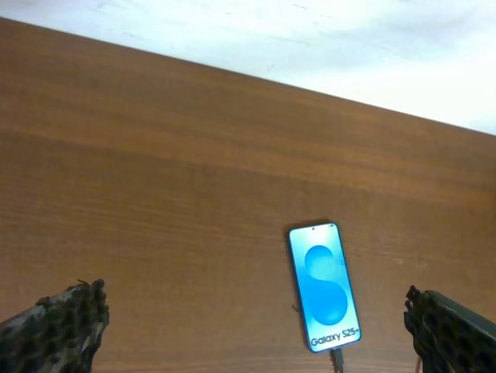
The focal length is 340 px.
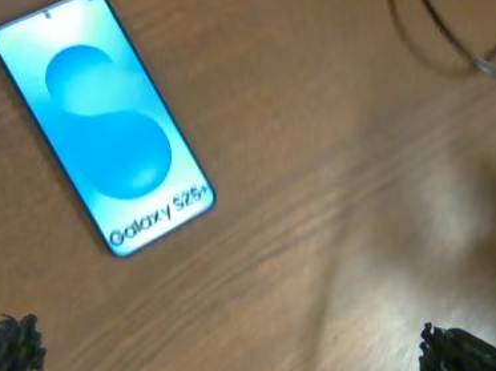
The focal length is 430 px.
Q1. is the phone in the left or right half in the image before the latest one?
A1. right

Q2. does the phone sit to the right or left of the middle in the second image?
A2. left

